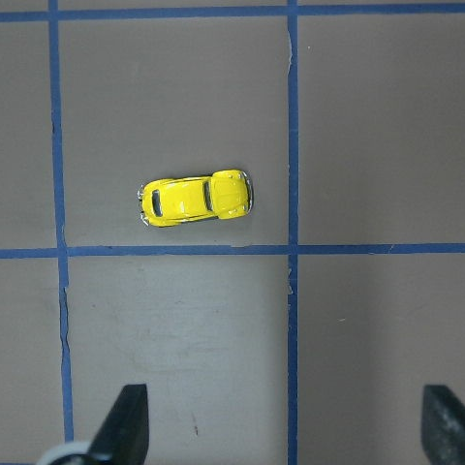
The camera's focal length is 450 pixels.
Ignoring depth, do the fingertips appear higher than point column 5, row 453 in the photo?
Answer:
Yes.
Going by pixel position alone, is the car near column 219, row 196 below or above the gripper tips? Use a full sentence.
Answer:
In the photo, the car near column 219, row 196 is above the gripper tips.
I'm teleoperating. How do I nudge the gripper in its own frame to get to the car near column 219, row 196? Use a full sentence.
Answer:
The three-part move needed to put the fingertips on the car near column 219, row 196 is 39 mm to the left, 65 mm up and 279 mm forward.
